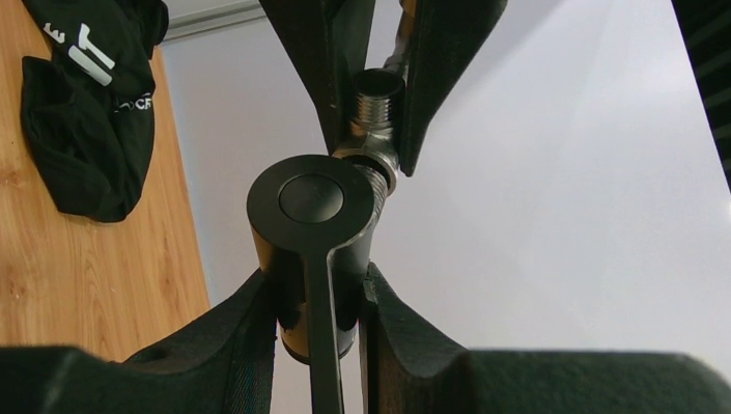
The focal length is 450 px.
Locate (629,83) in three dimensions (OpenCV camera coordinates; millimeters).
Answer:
(475, -222, 829)

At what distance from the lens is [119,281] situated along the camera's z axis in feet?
1.53

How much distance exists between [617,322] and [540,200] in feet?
0.79

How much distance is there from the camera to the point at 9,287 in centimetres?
31.3

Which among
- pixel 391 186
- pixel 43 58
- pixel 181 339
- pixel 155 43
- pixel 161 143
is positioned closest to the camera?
pixel 181 339

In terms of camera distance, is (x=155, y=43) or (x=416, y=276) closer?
(x=155, y=43)

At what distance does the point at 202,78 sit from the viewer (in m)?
0.80

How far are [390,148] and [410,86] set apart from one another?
0.090 feet

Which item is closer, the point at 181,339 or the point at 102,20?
the point at 181,339

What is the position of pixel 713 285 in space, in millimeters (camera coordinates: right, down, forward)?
(593, 135, 788)

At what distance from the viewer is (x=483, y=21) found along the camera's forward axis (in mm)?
121

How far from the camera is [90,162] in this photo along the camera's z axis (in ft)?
1.43

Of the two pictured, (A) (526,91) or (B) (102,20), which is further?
(A) (526,91)

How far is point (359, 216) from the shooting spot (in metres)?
0.10

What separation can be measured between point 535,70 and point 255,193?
0.83 metres

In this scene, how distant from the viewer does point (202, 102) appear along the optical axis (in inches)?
31.37

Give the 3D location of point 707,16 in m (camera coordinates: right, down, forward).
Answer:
(1.568, -0.875, 2.138)

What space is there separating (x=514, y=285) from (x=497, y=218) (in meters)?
0.12

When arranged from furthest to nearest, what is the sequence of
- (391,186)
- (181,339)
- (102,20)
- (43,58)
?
(102,20) > (43,58) > (391,186) > (181,339)

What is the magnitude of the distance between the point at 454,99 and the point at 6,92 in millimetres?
660

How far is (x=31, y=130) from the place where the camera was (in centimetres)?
36.8

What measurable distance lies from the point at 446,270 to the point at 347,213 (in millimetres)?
700

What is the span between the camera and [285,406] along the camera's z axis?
0.74 meters
